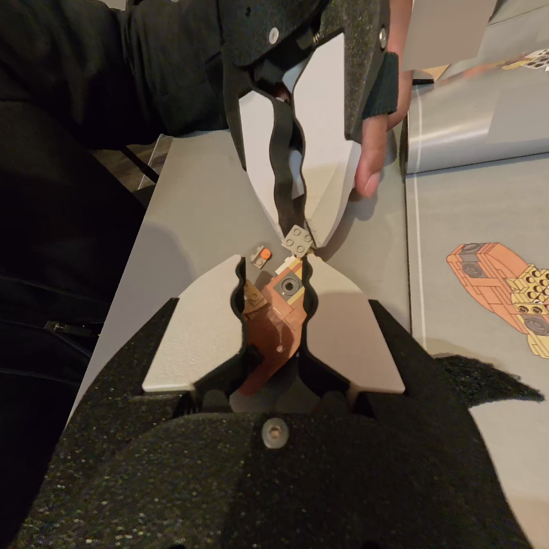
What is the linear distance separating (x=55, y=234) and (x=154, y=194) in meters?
0.11

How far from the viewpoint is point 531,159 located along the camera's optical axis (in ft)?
0.45

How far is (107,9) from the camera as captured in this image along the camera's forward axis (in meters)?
0.26

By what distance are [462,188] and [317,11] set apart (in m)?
0.13

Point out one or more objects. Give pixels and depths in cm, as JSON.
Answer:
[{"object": "open instruction booklet", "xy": [475, 252], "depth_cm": 13.0}]

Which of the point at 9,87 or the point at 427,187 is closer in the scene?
the point at 427,187

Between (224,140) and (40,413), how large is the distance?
0.33 meters

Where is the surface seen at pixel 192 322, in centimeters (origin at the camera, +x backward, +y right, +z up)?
(-8.2, -2.9, -1.7)

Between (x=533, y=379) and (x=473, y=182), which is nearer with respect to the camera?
(x=533, y=379)

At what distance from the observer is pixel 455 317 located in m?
0.12

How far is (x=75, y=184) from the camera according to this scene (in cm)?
25.0

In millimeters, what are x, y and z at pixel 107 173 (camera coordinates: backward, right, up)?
(-303, -220, 133)

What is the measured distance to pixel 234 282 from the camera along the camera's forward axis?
10.2 centimetres

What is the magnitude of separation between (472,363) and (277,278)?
0.348 feet

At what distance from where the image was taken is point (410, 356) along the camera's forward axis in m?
0.07

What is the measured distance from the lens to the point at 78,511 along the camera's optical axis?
3.9cm

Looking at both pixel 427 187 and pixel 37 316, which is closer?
pixel 427 187

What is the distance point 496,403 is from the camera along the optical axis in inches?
4.09
